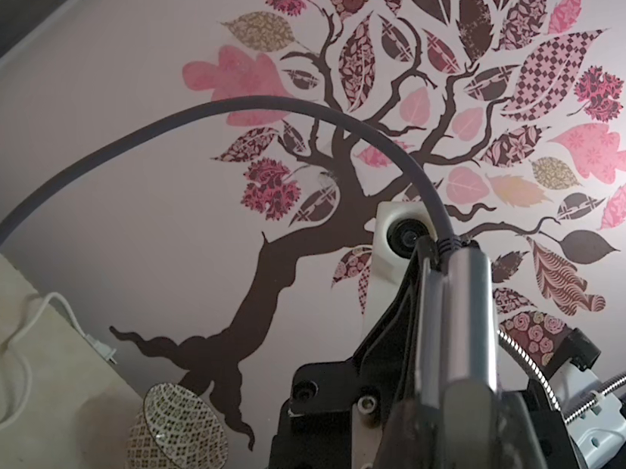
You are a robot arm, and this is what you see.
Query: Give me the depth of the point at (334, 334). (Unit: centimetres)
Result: Close to 79.9cm.
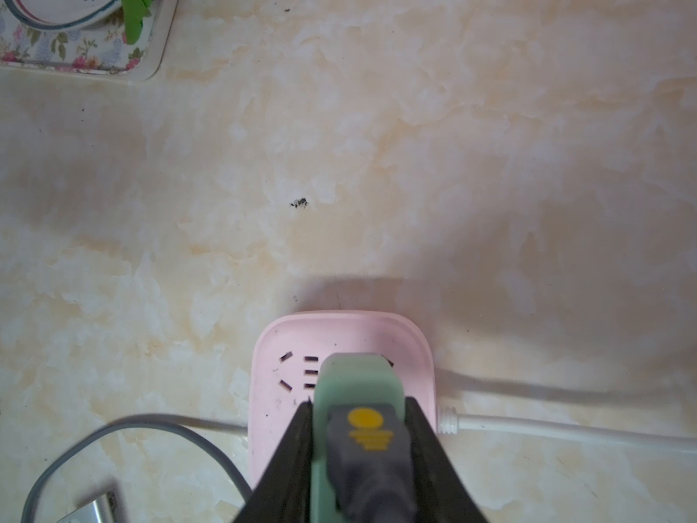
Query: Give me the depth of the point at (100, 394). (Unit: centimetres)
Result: Close to 22.6cm.
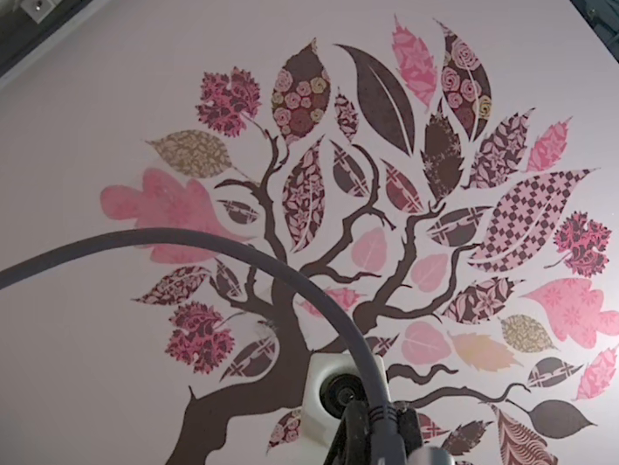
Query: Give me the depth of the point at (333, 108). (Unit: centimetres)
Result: Close to 81.3cm.
